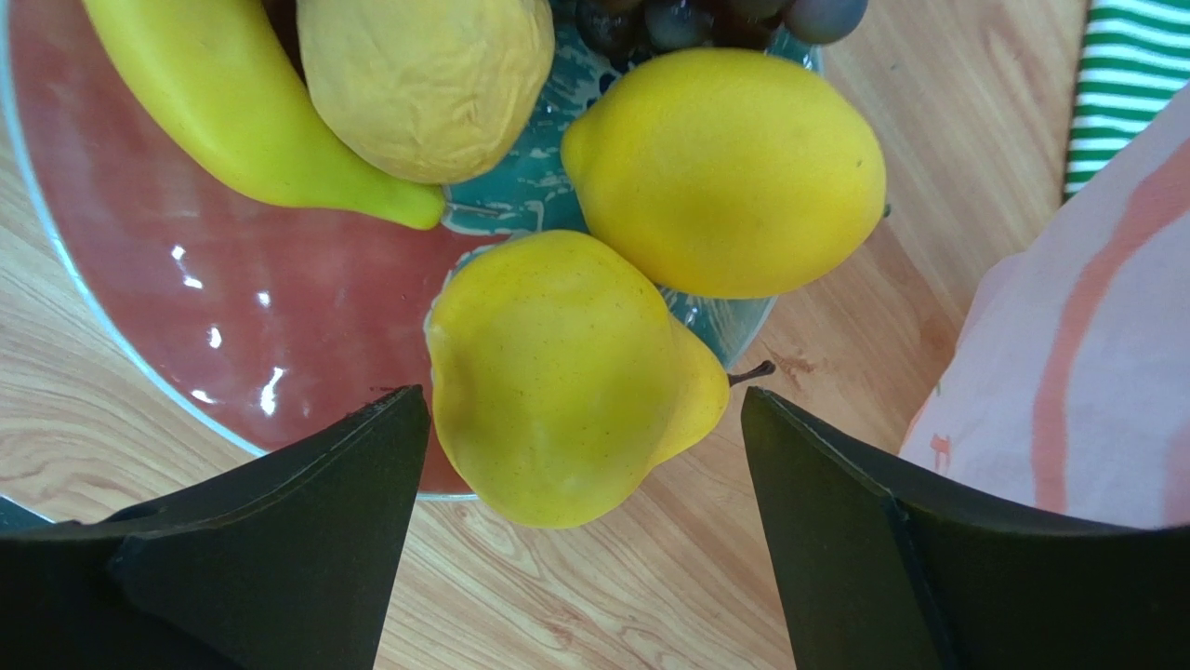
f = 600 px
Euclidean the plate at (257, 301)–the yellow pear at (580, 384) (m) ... 0.097
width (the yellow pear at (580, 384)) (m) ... 0.066
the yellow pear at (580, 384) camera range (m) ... 0.132
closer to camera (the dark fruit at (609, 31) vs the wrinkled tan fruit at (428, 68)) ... wrinkled tan fruit
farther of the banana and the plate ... plate
